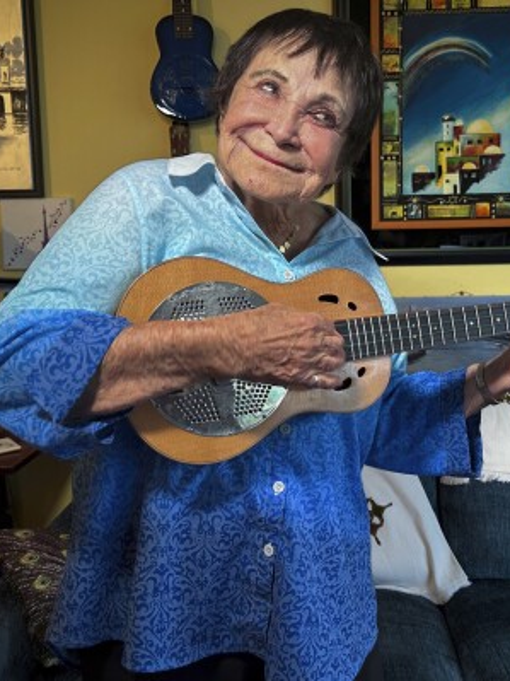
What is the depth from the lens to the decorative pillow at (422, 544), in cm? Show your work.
Opposite edges: (368, 467), (434, 604)
True size across the view: about 40.7 cm
Size in the image = sqrt((434 - 368)^2 + (604 - 467)^2) = 152 px
Focal length: about 730 px
Depth = focal length * true size / size in the image = 730 * 40.7 / 152 = 195.5 cm
